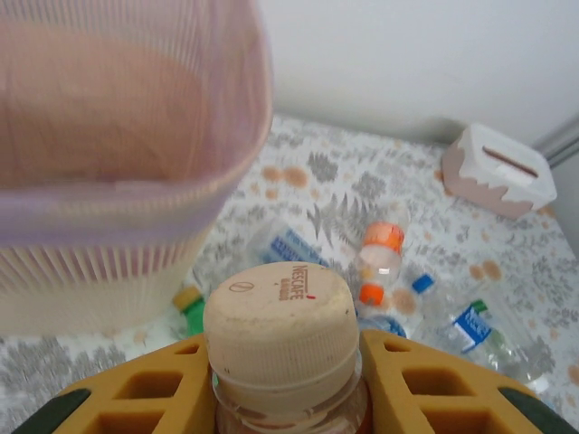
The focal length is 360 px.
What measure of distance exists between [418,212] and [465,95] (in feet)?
0.905

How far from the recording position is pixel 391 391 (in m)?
0.061

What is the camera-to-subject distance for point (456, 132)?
805 mm

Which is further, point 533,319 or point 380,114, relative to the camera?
point 380,114

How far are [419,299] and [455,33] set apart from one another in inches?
17.12

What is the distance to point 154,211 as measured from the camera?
144mm

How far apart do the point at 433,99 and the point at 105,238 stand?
2.329ft

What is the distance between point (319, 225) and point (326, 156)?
0.141m

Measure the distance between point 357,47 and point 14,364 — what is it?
614 mm

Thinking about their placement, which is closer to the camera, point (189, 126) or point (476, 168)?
point (189, 126)

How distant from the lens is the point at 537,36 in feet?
1.976

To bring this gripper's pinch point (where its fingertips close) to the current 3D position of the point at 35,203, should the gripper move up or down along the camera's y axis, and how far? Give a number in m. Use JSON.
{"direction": "up", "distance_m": 0.040}

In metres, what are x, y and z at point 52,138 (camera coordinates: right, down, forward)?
(-0.247, -0.083, 0.374)

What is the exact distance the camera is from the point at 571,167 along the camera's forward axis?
0.841 meters

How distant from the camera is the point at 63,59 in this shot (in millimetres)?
309

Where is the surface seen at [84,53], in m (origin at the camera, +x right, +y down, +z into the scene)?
(-0.176, -0.143, 0.309)

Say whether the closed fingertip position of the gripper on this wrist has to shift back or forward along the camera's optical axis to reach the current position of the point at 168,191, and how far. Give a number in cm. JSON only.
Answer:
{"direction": "forward", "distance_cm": 4.9}

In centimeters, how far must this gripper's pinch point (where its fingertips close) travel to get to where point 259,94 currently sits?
14.9

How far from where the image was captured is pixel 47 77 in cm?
31.8

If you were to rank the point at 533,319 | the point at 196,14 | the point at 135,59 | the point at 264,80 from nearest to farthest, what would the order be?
the point at 264,80, the point at 196,14, the point at 135,59, the point at 533,319

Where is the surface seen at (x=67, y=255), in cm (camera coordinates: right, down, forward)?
(-9.8, 1.7, 15.8)

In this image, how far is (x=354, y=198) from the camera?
59.3cm

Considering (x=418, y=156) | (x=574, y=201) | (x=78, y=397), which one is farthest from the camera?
(x=574, y=201)

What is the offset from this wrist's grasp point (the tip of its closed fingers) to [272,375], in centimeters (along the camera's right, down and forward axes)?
(-0.4, -0.6, -2.9)

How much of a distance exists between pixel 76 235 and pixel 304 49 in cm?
52.6

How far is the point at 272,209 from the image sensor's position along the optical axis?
526 millimetres

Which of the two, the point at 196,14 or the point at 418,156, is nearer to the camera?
the point at 196,14
